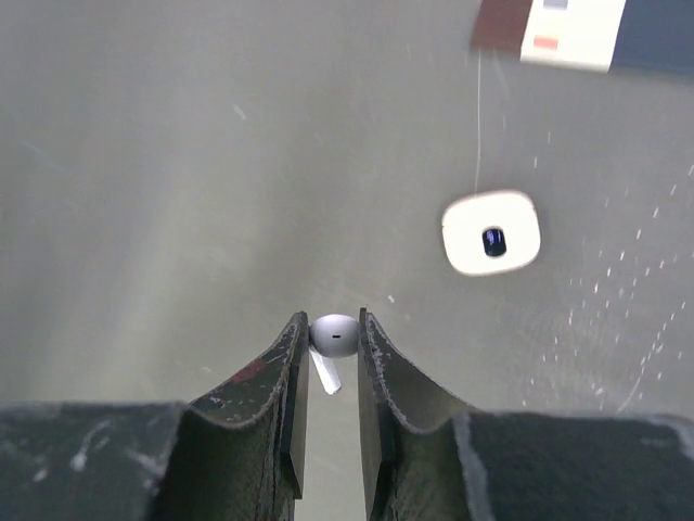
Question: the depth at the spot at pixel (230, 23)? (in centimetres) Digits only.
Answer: 30.5

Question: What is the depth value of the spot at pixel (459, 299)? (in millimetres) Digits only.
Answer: 266

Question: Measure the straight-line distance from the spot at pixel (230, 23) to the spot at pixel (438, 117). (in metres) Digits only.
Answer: 0.168

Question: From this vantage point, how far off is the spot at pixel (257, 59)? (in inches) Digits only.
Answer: 11.8

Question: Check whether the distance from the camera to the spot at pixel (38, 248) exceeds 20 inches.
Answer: no

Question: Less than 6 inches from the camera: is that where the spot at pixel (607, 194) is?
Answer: no

